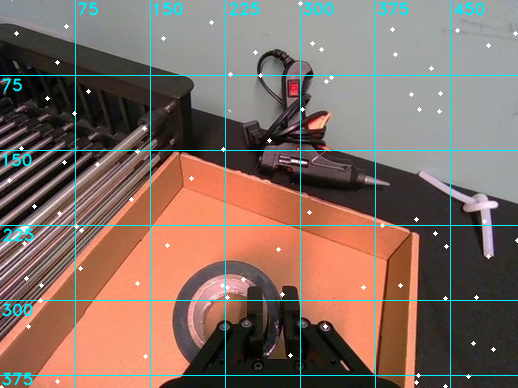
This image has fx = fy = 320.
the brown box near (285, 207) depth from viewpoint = 10.3 inches
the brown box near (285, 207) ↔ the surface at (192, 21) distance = 8.2 inches
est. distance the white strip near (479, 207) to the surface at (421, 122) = 3.7 inches
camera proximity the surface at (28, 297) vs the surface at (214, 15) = the surface at (28, 297)
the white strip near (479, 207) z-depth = 11.2 inches
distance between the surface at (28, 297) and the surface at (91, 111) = 7.4 inches
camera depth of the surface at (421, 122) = 11.6 inches
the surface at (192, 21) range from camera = 12.3 inches
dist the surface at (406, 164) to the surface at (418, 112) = 2.4 inches
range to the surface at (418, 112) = 11.4 inches
